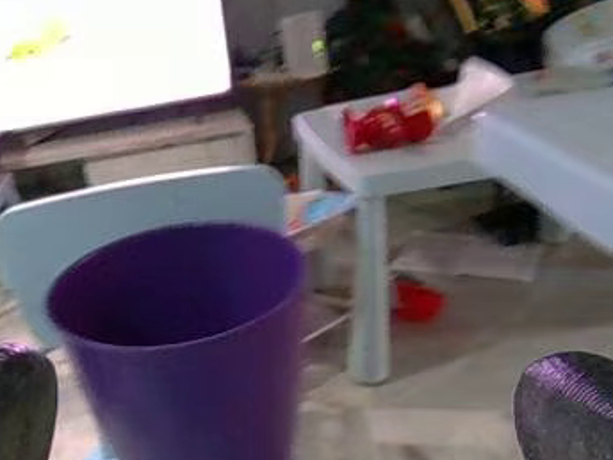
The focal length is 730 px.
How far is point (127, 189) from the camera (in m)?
0.870
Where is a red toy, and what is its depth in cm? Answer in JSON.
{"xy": [407, 120], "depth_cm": 134.0}
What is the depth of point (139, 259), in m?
0.848
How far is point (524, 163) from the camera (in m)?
0.532
